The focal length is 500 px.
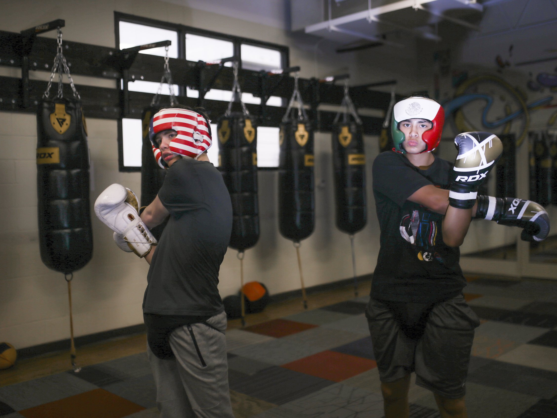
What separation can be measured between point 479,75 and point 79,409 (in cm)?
632

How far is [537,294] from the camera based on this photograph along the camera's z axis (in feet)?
18.0

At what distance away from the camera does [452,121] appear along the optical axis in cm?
721

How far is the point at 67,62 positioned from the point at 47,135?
890 millimetres

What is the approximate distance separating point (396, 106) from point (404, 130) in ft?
0.35

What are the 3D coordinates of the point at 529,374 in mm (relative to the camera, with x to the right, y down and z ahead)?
(1593, 1051, 3215)

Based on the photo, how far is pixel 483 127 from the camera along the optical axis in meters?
6.95

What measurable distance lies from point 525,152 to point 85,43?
5.23 meters

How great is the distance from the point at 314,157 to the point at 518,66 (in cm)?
295

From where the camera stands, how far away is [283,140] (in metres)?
4.93

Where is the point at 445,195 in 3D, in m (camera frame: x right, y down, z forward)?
(0.56, -0.04, 1.68)

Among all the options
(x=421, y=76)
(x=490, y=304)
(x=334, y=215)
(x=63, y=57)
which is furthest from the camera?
(x=421, y=76)

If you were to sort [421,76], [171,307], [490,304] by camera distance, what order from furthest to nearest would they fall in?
[421,76] → [490,304] → [171,307]

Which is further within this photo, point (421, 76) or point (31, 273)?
point (421, 76)

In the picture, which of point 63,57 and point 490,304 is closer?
point 63,57

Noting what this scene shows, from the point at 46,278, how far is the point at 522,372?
347cm

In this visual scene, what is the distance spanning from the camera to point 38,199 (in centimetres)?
340

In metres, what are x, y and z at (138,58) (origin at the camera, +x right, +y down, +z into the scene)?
(-1.20, -1.29, 4.31)

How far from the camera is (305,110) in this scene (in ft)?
19.3

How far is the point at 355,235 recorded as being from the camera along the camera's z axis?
657 cm

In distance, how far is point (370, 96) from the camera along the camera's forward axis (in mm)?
6655

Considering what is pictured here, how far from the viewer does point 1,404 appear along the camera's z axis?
9.65ft

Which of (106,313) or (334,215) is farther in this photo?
(334,215)
